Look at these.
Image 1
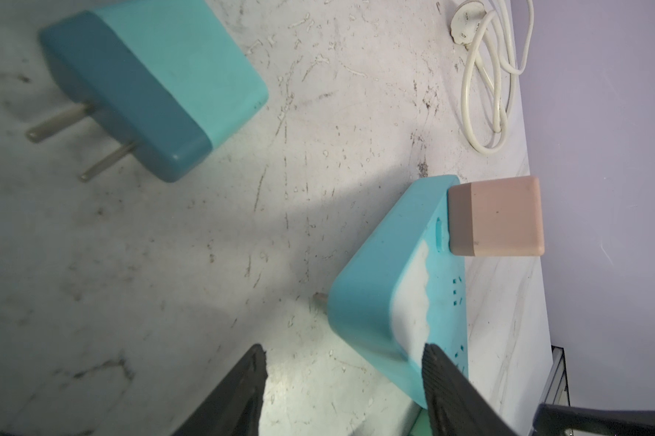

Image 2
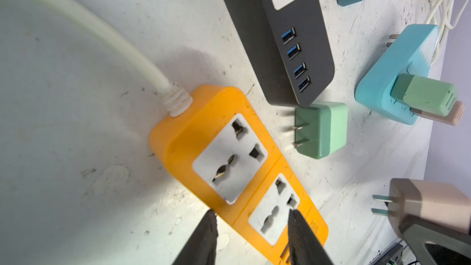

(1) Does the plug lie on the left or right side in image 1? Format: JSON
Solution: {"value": "left"}
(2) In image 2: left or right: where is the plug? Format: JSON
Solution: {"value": "right"}
